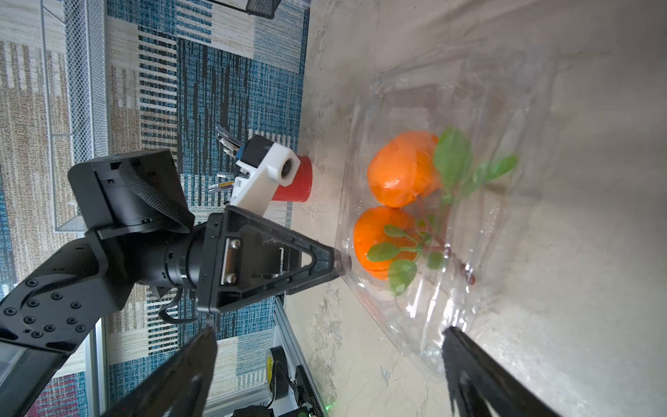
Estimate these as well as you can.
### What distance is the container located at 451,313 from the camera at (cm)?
19.7

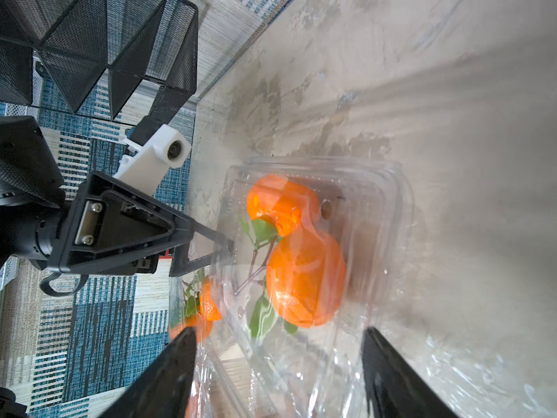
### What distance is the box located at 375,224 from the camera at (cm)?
16.9

